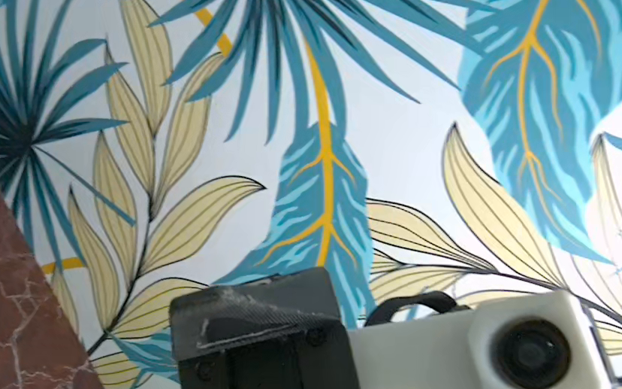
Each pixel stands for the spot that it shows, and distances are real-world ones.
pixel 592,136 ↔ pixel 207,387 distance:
0.626 metres
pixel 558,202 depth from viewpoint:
0.700 metres
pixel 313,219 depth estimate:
0.711 metres
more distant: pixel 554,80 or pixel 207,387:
pixel 554,80
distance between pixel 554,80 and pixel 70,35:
0.618 metres
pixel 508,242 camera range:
0.706 metres
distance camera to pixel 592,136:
0.693 metres
